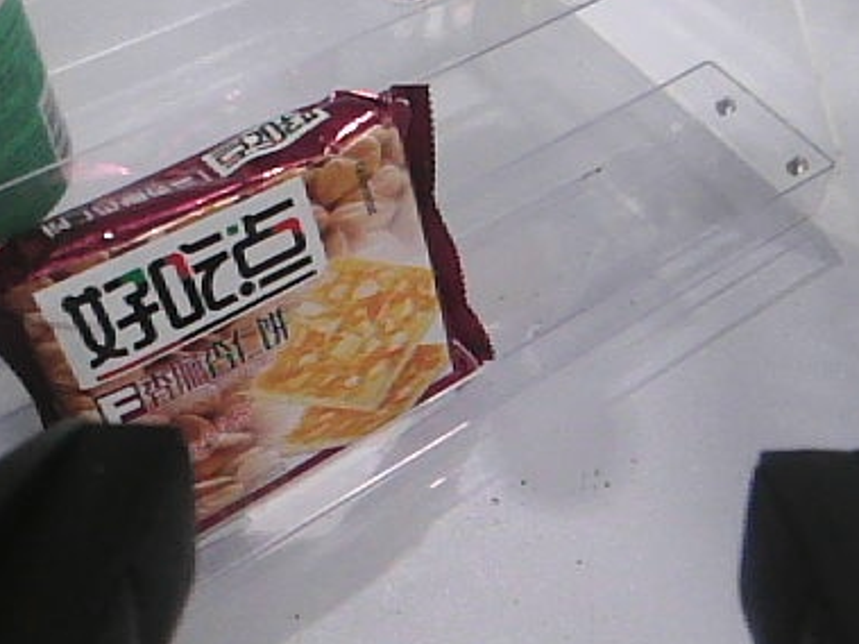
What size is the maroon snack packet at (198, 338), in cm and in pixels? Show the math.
True size ≈ 13.7 cm
Endpoints: (42, 417), (441, 217)
Size in pixels = √((441 - 42)² + (417 - 217)²) = 446 px
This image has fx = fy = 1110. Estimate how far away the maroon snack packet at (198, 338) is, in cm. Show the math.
Distance from the camera = focal length · true size / size in pixels = 1110 · 13.7 / 446 = 34.1 cm
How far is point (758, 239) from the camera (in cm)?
47.8
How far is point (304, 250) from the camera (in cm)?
33.6
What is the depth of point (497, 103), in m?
0.529
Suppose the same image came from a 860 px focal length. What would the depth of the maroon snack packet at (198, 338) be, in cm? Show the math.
Distance from the camera = focal length · true size / size in pixels = 860 · 13.7 / 446 = 26.4 cm
